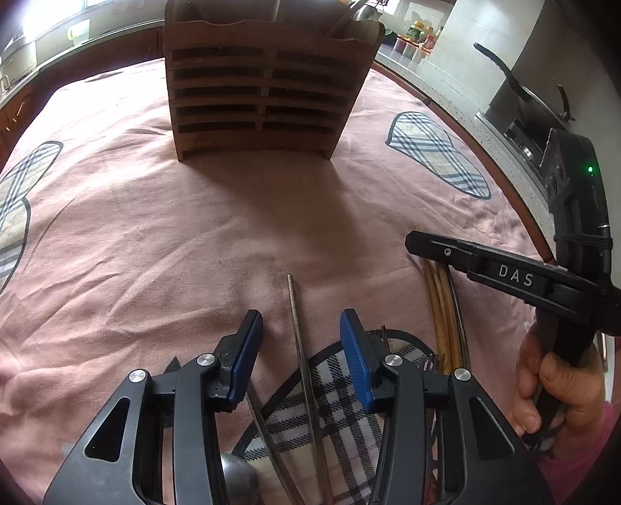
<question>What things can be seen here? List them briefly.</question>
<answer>Wooden holder, pink tablecloth, thin metal sticks, wooden sticks, black grippers, a hand, a pan, jars, counters</answer>
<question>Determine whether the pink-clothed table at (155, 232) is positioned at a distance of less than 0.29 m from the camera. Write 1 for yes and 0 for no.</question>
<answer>1</answer>
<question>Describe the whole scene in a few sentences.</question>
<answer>A table covered with a pink cloth with plaid patches stands in a kitchen, with a slatted wooden holder at the far side. Thin metal sticks lie near the black and blue gripper fingers, and a bundle of wooden and metal sticks is off to the right. A hand on the right holds a second black gripper marked DAS, and counters with a pan and jars are in the background.</answer>
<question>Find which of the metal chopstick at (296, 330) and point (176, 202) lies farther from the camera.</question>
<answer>Point (176, 202) is the farther one.</answer>
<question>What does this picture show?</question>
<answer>It shows gripper fingers over a pink-covered kitchen table with thin sticks and a slatted wooden holder on it, while a hand holds another gripper at the right.</answer>
